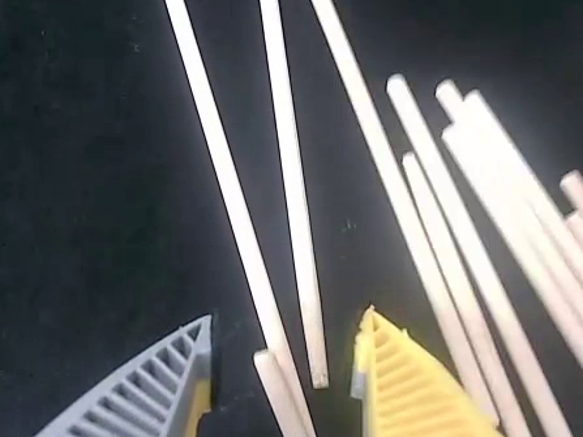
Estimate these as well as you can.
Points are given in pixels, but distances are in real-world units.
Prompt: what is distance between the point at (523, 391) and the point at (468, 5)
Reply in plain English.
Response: approx 120 mm

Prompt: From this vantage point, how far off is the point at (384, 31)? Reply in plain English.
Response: I'd estimate 193 mm.

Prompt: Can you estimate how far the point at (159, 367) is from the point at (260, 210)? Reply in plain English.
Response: Roughly 76 mm.

